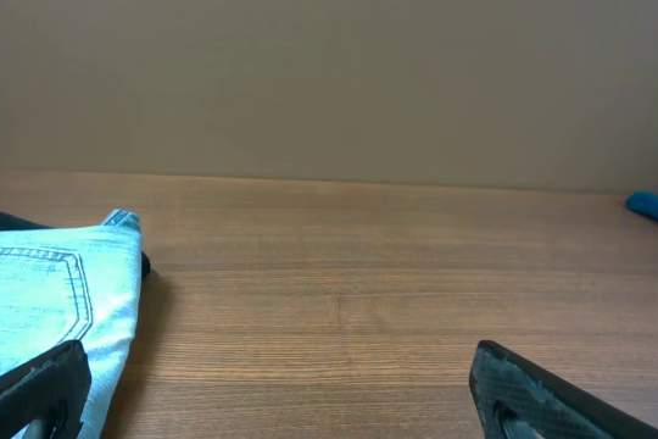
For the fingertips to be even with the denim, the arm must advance 154 mm.
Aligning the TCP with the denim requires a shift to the left.
